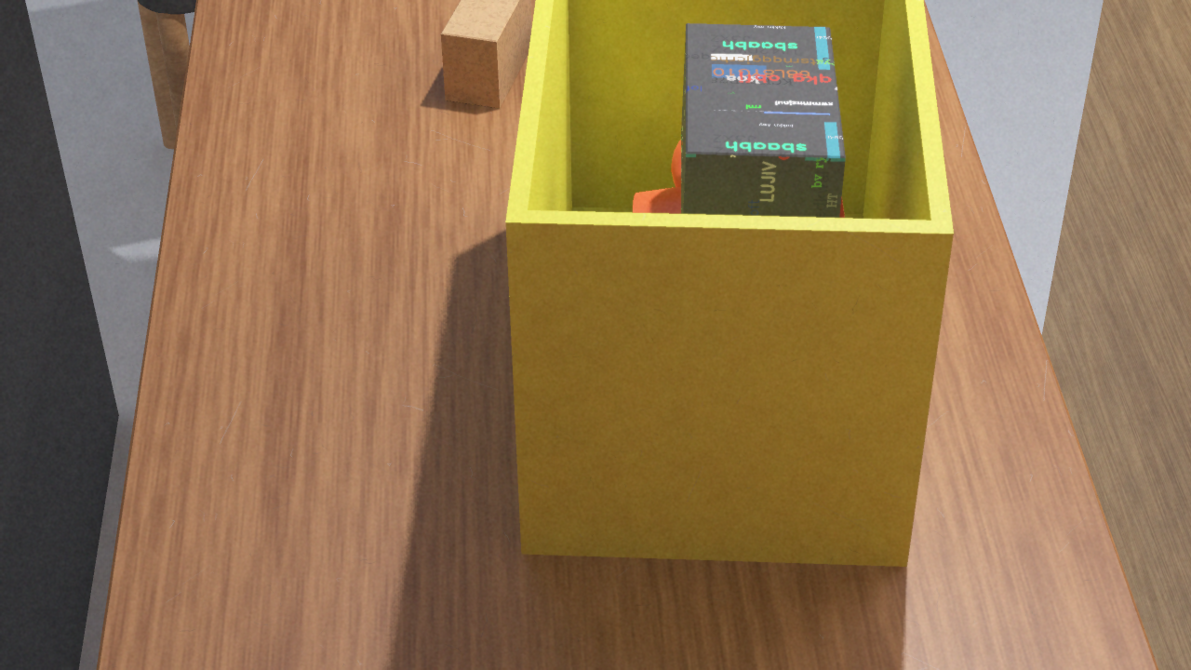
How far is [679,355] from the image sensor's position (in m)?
0.960

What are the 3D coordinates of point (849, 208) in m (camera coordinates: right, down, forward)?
(0.158, -0.078, 1.263)

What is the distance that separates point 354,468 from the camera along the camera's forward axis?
1.106 m

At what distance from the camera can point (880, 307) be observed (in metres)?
0.934

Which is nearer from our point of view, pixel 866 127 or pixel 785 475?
pixel 785 475

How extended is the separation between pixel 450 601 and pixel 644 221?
0.243 meters

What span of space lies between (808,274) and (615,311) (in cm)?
9.1

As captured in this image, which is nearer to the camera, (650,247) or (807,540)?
(650,247)

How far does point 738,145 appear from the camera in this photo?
0.963 metres

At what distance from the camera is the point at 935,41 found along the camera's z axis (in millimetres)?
1415

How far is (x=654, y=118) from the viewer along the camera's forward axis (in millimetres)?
1225

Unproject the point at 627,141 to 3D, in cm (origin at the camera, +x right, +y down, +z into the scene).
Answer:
(2.0, -11.8, 123.8)

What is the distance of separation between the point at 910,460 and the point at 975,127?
169.3 centimetres

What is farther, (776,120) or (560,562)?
(560,562)

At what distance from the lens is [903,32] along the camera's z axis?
105.6 centimetres

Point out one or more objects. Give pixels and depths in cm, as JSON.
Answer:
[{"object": "box", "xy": [760, 122], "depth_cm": 98.0}]

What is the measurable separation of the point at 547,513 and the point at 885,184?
271 millimetres

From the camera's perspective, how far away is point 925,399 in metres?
0.971
